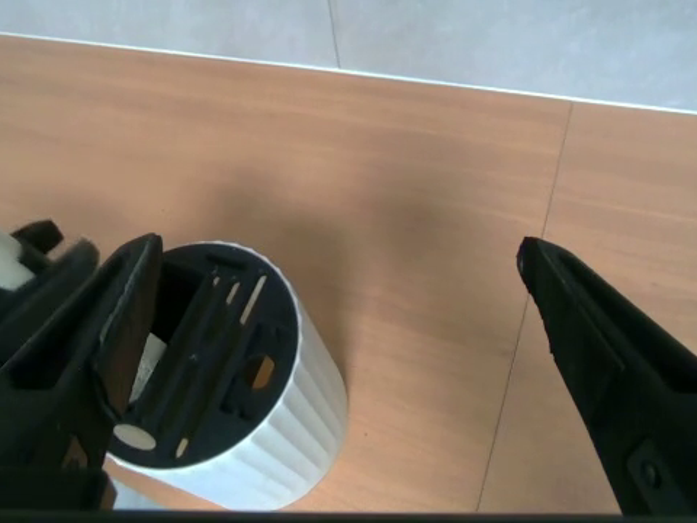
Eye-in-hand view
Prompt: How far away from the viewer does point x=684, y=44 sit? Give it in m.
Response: It's 0.537 metres away.

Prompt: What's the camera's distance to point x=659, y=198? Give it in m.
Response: The depth is 0.545 metres.

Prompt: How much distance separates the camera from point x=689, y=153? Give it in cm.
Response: Its depth is about 57.3 centimetres.

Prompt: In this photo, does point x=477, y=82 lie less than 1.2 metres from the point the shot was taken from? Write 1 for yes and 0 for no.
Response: 1

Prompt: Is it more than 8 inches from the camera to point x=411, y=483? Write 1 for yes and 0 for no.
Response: 1

